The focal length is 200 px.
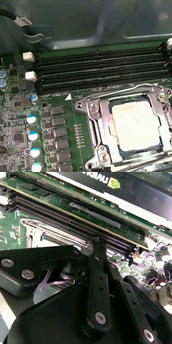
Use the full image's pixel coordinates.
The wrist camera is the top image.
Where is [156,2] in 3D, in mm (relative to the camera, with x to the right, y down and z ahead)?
(61, -71, 171)

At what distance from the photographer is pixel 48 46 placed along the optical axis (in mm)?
203

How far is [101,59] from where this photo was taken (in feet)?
0.678

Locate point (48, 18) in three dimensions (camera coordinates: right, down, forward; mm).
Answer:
(-31, -57, 169)

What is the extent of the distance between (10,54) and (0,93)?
0.042 meters

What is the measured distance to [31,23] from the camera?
16.7cm

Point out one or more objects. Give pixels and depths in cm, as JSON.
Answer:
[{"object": "dull silver-grey square cpu", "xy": [137, 125], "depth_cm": 17.7}, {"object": "thin silver cpu cover", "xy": [95, 122], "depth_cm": 17.7}]

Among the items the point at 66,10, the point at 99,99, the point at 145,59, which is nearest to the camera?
the point at 66,10

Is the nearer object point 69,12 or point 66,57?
point 69,12

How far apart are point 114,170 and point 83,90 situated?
79mm

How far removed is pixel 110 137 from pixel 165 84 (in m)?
0.085

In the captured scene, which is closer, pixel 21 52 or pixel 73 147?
pixel 73 147

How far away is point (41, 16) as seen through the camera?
0.165 m

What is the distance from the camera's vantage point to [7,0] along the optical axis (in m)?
0.144

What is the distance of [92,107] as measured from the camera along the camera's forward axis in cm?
18.2

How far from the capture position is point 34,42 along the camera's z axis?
0.622ft

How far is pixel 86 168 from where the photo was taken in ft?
0.539

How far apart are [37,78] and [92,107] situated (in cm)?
5.7
